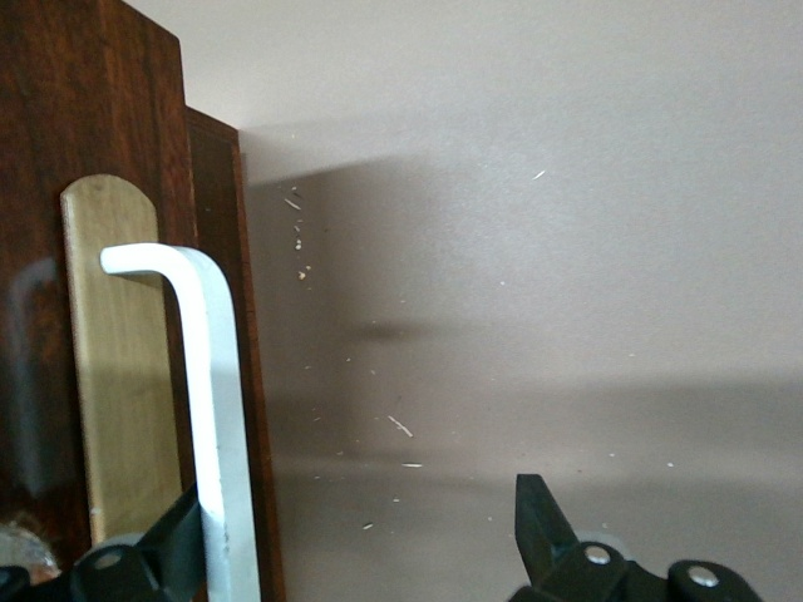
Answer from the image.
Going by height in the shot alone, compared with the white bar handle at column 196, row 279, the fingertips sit lower.
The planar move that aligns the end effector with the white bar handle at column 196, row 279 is 2 inches to the left and 3 inches up.
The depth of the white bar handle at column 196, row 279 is 5 inches.
